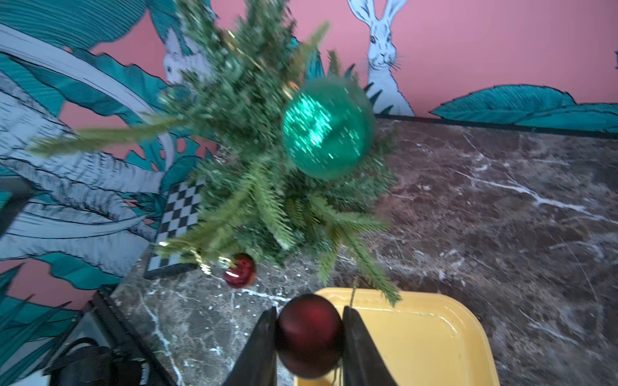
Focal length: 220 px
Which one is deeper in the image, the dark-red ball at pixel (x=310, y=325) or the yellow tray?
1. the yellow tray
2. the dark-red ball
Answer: 1
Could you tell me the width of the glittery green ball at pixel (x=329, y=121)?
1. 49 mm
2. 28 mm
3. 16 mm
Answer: 1
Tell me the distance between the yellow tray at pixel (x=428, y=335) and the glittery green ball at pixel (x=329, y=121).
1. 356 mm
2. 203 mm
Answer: 1
